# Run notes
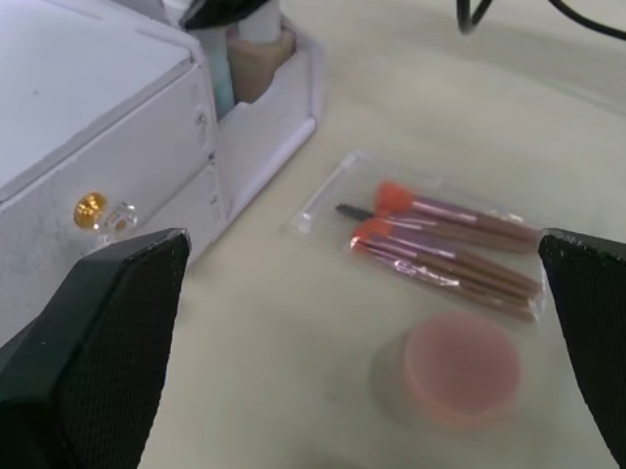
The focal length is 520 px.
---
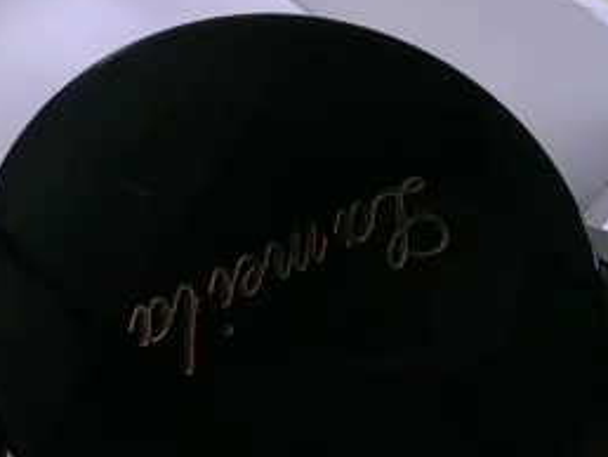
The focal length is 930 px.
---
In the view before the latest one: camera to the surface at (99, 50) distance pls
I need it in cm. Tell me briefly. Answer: 22.7 cm, roughly.
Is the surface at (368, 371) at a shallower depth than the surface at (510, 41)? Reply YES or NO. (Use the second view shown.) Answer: YES
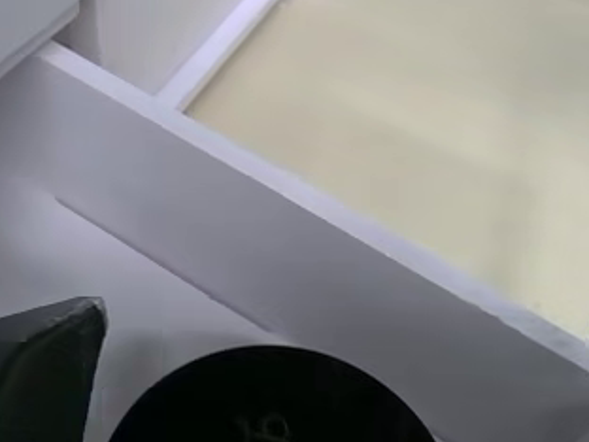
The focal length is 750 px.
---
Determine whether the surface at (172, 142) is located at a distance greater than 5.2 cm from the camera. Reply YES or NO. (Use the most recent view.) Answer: YES
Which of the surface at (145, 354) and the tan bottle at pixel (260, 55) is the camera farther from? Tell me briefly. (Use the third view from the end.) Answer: That would be the tan bottle at pixel (260, 55).
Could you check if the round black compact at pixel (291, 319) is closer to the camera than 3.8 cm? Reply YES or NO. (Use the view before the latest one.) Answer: NO
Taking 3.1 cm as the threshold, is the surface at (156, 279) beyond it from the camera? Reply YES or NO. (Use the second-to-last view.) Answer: YES
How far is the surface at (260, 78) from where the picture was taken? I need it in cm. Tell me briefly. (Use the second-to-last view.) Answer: The surface at (260, 78) sits about 8.0 cm away.
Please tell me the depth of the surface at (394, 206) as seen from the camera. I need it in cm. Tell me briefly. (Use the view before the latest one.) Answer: It's 7.9 cm away.
